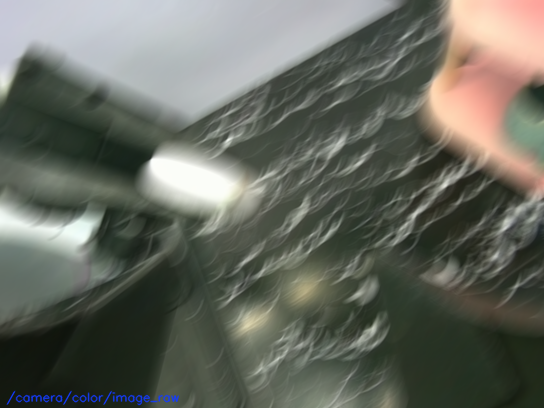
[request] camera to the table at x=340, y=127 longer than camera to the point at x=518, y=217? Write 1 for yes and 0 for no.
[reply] 1
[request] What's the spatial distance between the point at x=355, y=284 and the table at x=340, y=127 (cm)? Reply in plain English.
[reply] About 28.8 cm apart.
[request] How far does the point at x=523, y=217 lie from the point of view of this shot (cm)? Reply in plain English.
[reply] Around 46.7 cm.
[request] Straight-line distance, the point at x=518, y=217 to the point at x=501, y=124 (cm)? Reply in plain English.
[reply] Somewhere around 13.5 cm.
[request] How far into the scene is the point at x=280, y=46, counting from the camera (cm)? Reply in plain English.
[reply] Roughly 71.4 cm.
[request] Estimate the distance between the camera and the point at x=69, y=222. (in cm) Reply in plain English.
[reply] The camera is 43.6 cm from the point at x=69, y=222.
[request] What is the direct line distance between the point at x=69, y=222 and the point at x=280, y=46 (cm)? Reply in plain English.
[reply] Just about 54.0 cm.
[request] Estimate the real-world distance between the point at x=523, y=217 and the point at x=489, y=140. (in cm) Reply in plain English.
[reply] It's about 12.2 cm.
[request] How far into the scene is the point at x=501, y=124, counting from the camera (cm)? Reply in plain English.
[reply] About 47.5 cm from the camera.
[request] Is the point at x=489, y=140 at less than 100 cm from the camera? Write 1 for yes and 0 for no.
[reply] 1
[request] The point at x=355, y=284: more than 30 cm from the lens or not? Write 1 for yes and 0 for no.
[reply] 1
